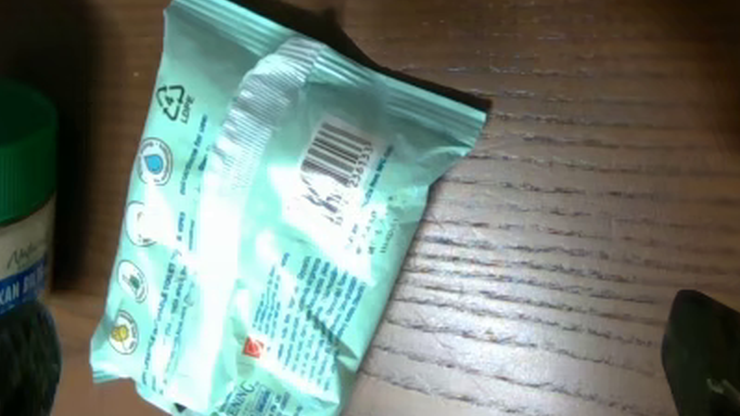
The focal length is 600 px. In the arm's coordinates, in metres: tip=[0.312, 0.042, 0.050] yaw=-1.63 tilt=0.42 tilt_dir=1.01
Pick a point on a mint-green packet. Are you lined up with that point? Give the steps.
Mint-green packet: at (295, 151)
Spot straight below the gripper: (444, 215)
Error right in the image ≈ -0.031 m
Error up in the image ≈ 0.018 m
Image right, in the arm's axes = (cos(yaw), sin(yaw)) = (cos(-1.63), sin(-1.63)) = (-0.059, -0.998)
Image up, in the arm's axes = (-sin(yaw), cos(yaw)) = (0.998, -0.059)
Move = error right * image right + error up * image up = -0.031 * (-0.059, -0.998) + 0.018 * (0.998, -0.059) = (0.020, 0.030) m
New position = tip + move = (0.312, 0.042) + (0.020, 0.030) = (0.332, 0.072) m
Length of the move = sqrt(0.020^2 + 0.030^2) = 0.036 m
Lined up (within 0.02 m)? 0.036 >= 0.02, so no
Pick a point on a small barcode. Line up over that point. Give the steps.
Small barcode: at (338, 158)
Spot straight below the gripper: (444, 215)
Error right in the image ≈ -0.021 m
Error up in the image ≈ 0.017 m
Image right, in the arm's axes = (cos(yaw), sin(yaw)) = (cos(-1.63), sin(-1.63)) = (-0.059, -0.998)
Image up, in the arm's axes = (-sin(yaw), cos(yaw)) = (0.998, -0.059)
Move = error right * image right + error up * image up = -0.021 * (-0.059, -0.998) + 0.017 * (0.998, -0.059) = (0.018, 0.020) m
New position = tip + move = (0.312, 0.042) + (0.018, 0.020) = (0.330, 0.062) m
Length of the move = sqrt(0.018^2 + 0.020^2) = 0.027 m
Lined up already (within 0.02 m)? 0.027 >= 0.02, so no
